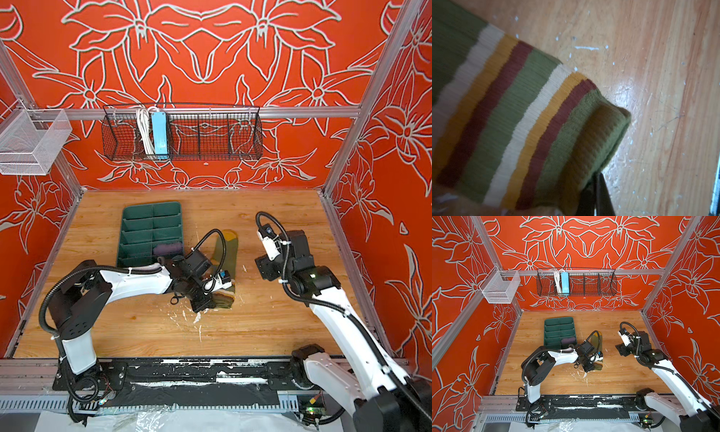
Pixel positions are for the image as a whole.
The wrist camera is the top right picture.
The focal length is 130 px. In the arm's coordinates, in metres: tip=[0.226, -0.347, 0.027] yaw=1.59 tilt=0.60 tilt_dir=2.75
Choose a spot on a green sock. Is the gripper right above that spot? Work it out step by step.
Green sock: pixel (526, 115)
Going straight down, the gripper lands at: (589, 175)
Gap right in the picture ~ -0.047 m
Gap up in the picture ~ 0.045 m
Picture right, in the arm's axes = (cos(yaw), sin(yaw)) = (cos(1.59), sin(1.59)) = (-0.019, 1.000)
Picture up, in the arm's axes = (-sin(yaw), cos(yaw)) = (-1.000, -0.019)
Move = gap right * picture right + gap up * picture up = -0.047 * (-0.019, 1.000) + 0.045 * (-1.000, -0.019) = (-0.044, -0.048) m
Goal = tip + move = (0.226, -0.347) + (-0.044, -0.048) = (0.182, -0.395) m
Distance to move = sqrt((-0.044)**2 + (-0.048)**2) = 0.065 m
Lined up (within 0.02 m)? 0.065 >= 0.02, so no
